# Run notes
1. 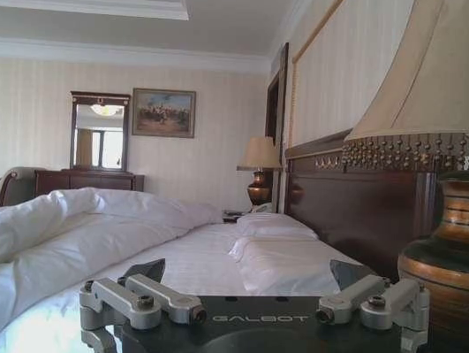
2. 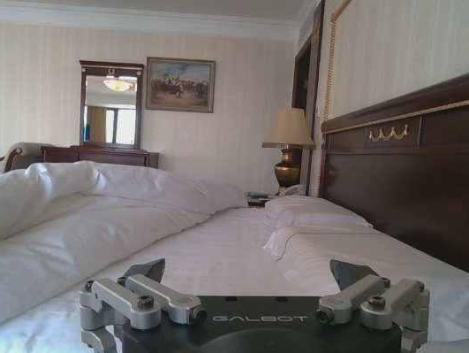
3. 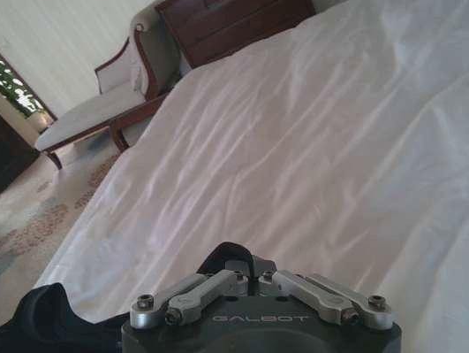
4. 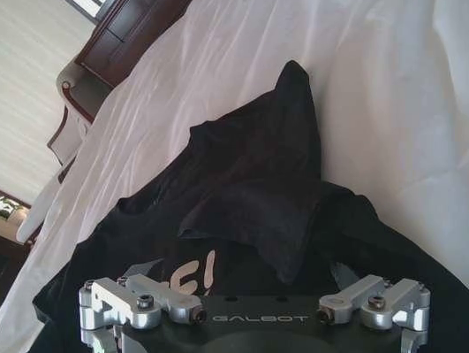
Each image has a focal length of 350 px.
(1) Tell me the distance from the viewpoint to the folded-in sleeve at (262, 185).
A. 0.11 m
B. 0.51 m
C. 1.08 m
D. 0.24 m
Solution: D
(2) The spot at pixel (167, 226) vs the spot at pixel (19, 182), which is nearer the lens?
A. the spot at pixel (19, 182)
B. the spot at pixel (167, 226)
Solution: B
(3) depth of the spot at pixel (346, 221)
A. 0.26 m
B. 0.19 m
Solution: B
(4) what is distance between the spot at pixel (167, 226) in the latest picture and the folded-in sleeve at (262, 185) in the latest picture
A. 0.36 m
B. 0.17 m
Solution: B
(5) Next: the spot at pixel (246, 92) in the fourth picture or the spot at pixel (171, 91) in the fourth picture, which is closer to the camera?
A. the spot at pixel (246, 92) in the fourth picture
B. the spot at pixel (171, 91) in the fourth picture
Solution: A
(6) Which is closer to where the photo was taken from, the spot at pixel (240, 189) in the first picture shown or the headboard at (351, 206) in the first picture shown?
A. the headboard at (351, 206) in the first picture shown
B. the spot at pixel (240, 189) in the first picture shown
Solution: A
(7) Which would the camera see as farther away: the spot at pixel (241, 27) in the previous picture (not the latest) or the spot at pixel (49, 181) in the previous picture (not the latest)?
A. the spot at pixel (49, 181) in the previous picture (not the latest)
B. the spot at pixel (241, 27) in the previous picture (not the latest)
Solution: A
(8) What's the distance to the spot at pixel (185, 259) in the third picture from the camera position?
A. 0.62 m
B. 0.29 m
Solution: A
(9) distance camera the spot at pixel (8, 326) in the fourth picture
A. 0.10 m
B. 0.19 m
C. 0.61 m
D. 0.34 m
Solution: C
